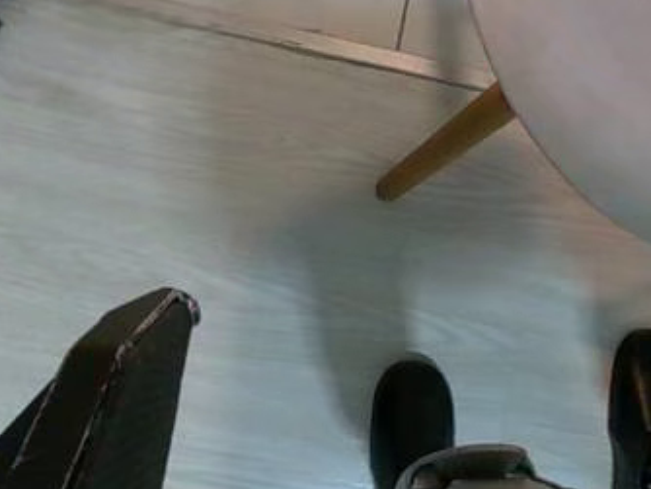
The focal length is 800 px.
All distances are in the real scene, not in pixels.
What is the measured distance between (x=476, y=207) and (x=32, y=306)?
14.03 inches

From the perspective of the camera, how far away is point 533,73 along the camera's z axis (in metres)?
0.27

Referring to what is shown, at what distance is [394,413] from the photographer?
611mm

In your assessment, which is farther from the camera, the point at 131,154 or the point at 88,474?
the point at 131,154

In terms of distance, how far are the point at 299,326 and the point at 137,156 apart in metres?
0.19

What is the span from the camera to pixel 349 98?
646 millimetres

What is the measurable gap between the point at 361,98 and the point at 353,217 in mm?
98

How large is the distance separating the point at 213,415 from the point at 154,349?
1.793 feet

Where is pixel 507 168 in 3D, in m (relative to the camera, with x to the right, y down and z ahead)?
(0.150, -0.063, 0.645)

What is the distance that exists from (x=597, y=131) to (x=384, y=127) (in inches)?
15.24

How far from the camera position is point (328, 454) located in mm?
626

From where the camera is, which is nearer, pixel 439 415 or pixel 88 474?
pixel 88 474

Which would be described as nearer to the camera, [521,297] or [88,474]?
[88,474]

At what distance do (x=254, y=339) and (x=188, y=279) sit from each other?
7.2 cm

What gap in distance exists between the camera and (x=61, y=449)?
77 mm

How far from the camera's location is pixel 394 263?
635mm

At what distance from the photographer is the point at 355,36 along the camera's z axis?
650 millimetres

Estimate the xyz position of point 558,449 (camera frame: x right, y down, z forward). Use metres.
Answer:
(0.188, 0.165, 0.637)

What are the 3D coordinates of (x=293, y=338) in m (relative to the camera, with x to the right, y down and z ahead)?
(-0.025, 0.073, 0.630)

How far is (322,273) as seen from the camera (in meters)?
0.63

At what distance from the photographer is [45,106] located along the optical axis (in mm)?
641
